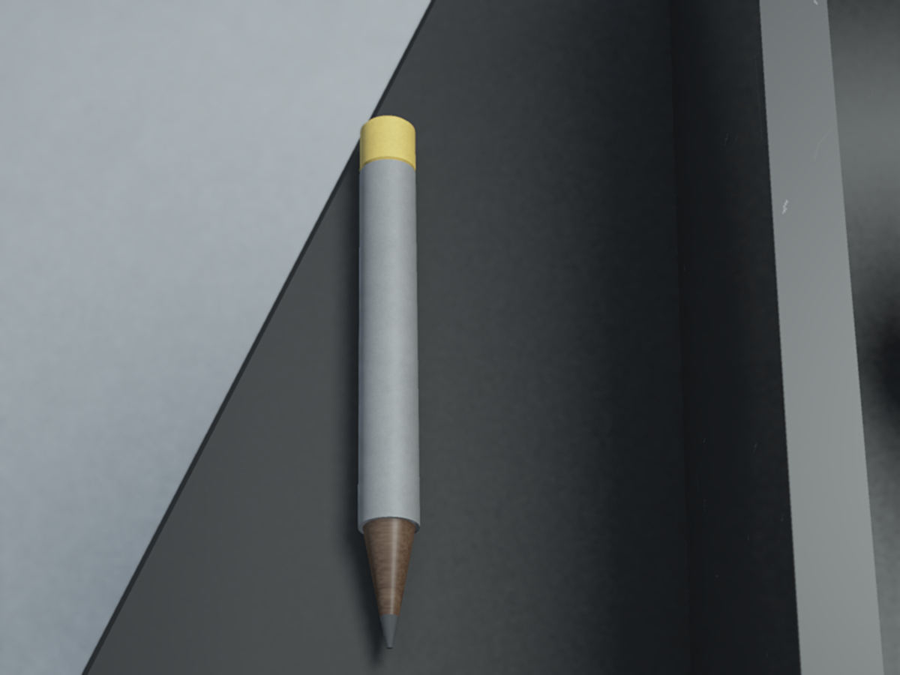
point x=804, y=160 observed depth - 33.8 cm
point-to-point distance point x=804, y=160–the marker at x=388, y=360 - 13.4 cm
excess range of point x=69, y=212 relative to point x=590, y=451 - 87.1 cm
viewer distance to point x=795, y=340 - 31.9 cm
